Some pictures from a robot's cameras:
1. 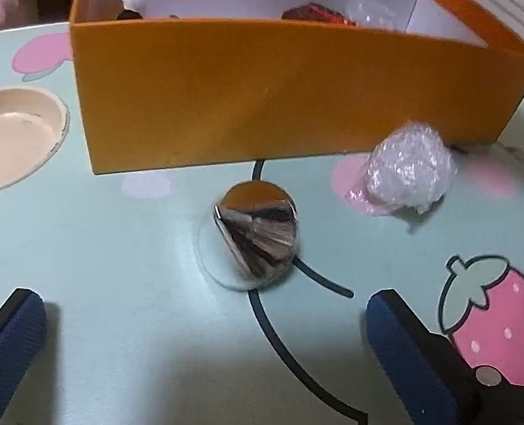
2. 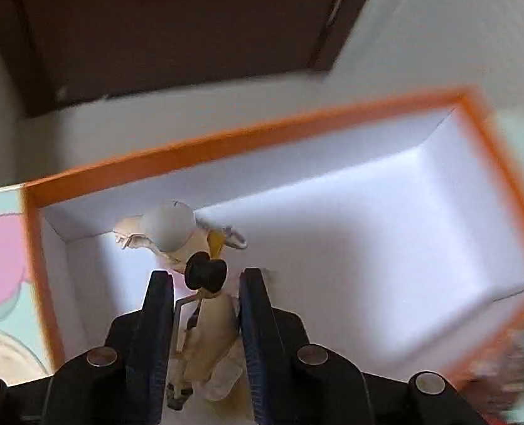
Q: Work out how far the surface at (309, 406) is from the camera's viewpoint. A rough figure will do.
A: 3 inches
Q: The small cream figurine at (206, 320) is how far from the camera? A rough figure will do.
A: 5 inches
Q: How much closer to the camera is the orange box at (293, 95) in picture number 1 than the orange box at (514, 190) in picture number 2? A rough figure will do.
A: 2 inches
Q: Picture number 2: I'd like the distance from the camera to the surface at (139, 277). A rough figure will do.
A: 7 inches
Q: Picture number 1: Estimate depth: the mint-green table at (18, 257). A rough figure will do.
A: 4 inches
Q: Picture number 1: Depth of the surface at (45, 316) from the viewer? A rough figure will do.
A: 4 inches
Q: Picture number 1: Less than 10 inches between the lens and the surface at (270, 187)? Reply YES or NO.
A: YES
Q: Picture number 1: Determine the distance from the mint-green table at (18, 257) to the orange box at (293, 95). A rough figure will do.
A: 5 inches
